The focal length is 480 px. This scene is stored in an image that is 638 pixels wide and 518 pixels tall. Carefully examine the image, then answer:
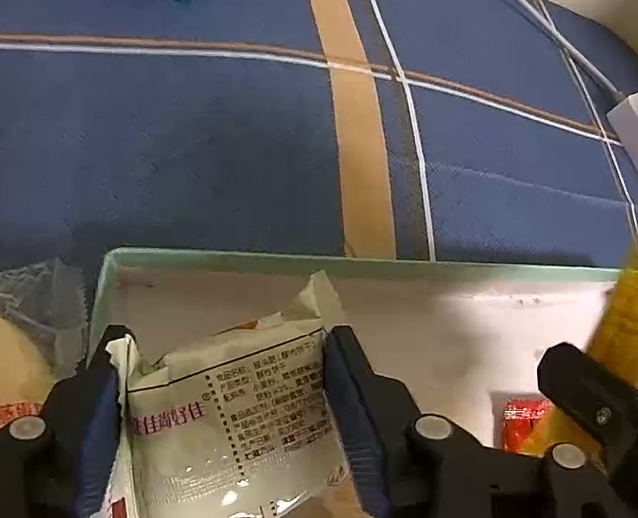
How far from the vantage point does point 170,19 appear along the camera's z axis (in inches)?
8.84

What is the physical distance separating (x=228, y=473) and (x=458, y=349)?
5.36 inches

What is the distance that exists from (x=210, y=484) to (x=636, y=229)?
337mm

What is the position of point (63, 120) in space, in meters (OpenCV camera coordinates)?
(-0.112, -0.061, 0.183)

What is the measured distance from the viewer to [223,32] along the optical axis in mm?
231

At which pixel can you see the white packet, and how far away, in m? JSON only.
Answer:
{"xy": [228, 429], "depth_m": 0.105}

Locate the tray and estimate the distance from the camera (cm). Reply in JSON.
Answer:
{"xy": [104, 281], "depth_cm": 14.1}

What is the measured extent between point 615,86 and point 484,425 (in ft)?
1.178

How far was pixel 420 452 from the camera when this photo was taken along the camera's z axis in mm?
74

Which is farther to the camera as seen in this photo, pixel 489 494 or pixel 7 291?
pixel 7 291

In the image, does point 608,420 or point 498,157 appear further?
point 498,157

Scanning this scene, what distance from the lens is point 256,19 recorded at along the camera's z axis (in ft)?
0.795

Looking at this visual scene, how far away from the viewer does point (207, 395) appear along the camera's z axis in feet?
0.342

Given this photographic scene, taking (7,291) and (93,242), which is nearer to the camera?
(7,291)

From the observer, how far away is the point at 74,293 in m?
0.142

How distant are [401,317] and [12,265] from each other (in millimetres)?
161

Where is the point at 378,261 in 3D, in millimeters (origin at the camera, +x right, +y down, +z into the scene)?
(23, 1, 180)

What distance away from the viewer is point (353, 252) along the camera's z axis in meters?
0.209

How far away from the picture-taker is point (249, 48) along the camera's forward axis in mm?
232
